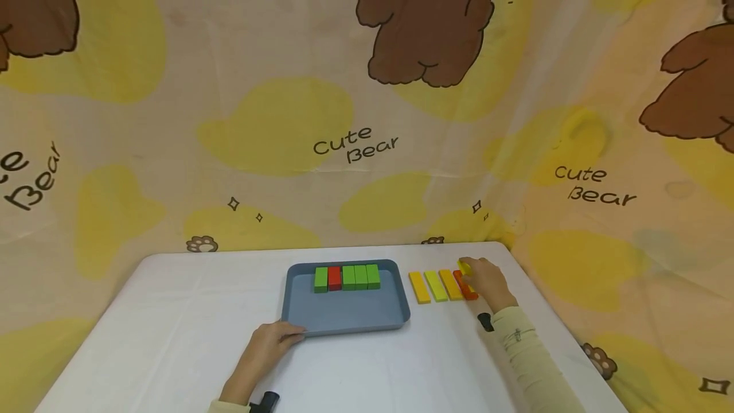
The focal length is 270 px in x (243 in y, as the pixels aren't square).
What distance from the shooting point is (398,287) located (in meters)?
0.651

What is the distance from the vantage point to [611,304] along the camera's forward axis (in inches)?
21.77

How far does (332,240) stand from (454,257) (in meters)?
0.350

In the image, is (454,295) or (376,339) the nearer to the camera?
(376,339)

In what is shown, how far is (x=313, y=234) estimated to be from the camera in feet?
2.401

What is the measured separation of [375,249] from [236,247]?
0.375m

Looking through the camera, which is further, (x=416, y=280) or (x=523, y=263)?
(x=523, y=263)

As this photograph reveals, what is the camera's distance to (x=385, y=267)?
2.327ft

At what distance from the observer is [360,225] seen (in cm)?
73.6

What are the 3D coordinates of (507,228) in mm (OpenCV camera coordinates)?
(424, 80, 843)

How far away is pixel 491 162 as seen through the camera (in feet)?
2.279

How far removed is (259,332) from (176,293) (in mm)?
280

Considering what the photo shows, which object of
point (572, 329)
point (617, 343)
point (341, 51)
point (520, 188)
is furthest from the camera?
point (520, 188)

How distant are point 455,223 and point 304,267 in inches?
17.34

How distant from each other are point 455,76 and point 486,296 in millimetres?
480

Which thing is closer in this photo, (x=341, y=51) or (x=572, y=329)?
(x=341, y=51)

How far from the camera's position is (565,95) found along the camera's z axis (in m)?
0.569

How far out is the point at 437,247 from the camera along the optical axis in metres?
0.802

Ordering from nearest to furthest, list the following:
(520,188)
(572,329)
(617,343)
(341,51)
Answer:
(341,51), (617,343), (572,329), (520,188)

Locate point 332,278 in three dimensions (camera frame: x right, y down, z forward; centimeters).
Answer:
(-9.2, 19.4, 65.6)

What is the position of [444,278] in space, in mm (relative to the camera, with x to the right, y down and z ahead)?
(192, 209, 705)

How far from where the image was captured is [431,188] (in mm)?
688

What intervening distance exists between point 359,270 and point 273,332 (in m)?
0.257
